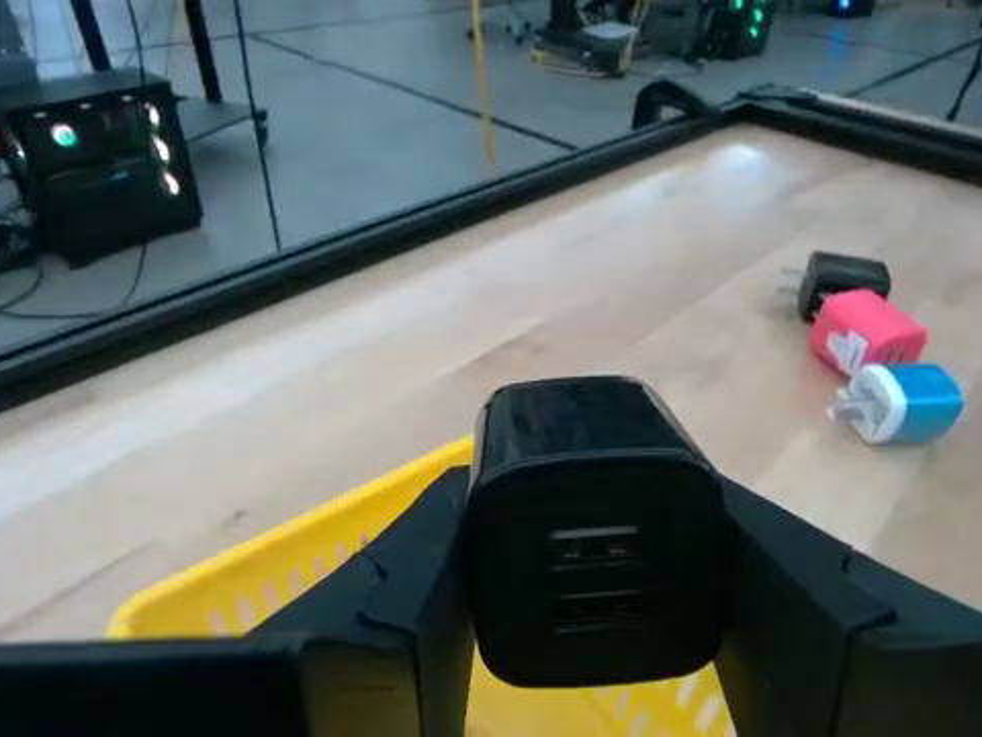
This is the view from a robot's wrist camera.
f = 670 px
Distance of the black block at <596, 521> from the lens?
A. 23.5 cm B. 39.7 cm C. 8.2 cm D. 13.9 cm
C
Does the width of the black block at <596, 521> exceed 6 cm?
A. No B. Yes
A
